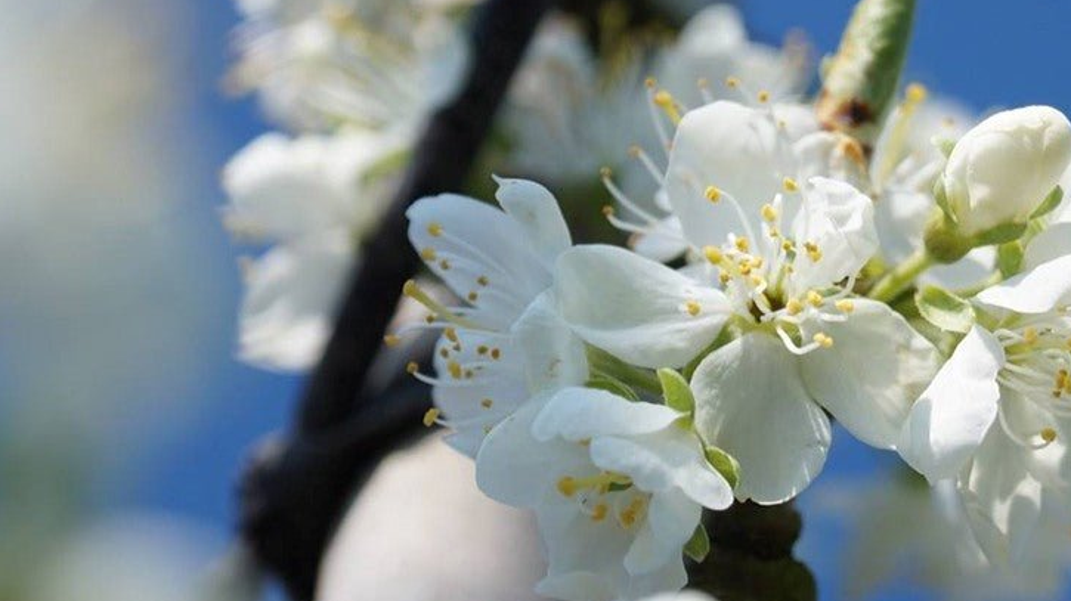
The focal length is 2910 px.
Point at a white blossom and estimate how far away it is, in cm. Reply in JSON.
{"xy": [764, 296], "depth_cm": 20.1}
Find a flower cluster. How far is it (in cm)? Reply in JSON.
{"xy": [829, 330], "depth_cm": 19.9}
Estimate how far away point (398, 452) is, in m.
0.255
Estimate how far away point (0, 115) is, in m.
0.143
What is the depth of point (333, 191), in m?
0.273
